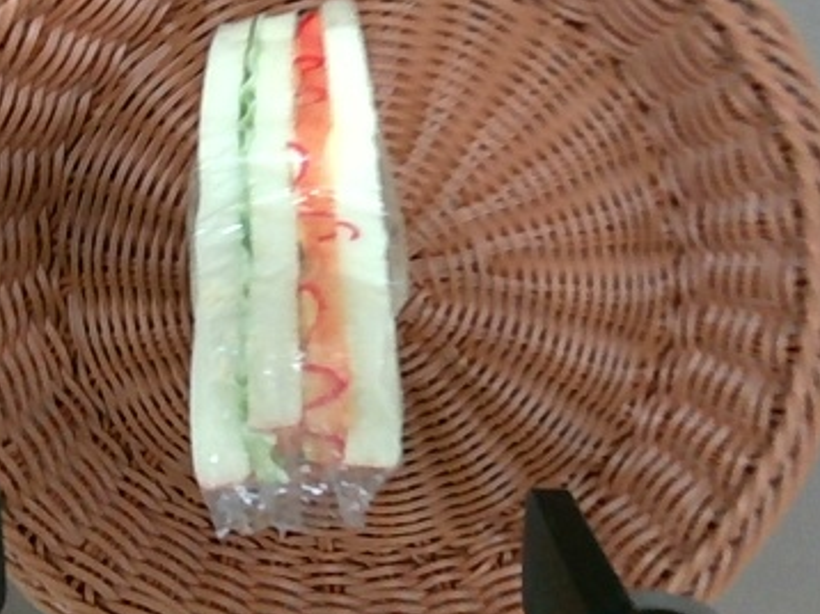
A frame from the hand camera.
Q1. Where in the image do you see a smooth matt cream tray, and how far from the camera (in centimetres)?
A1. I'd need a view that shows the smooth matt cream tray, and this one doesn't.

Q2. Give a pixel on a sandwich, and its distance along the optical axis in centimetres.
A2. 296,262, 22 centimetres

